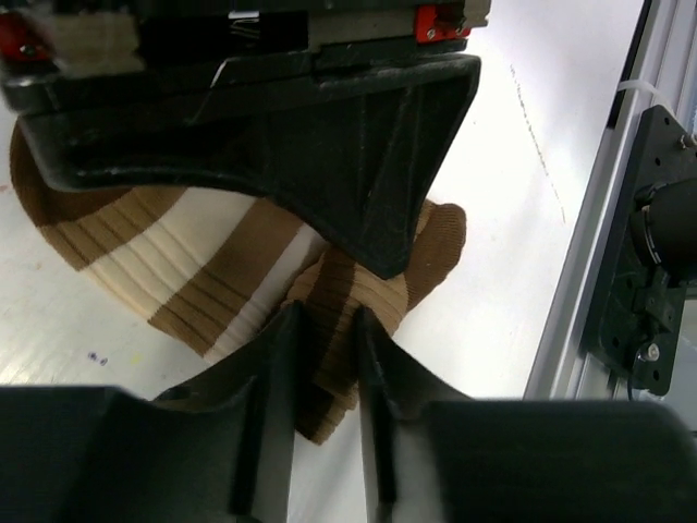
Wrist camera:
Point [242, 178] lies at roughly 86 mm from the camera.
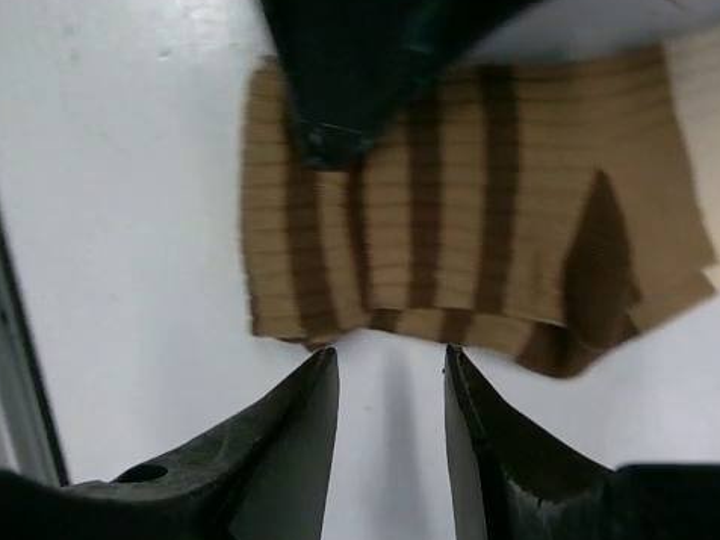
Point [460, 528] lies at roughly 110 mm from the camera.
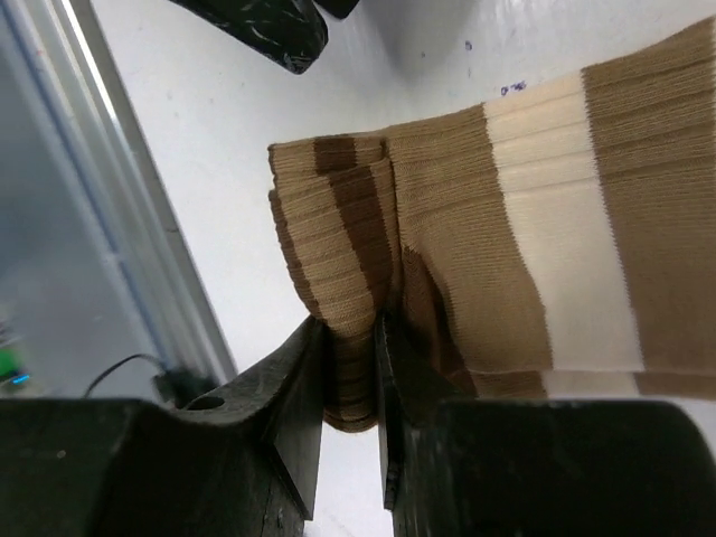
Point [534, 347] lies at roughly 123 mm from the camera.
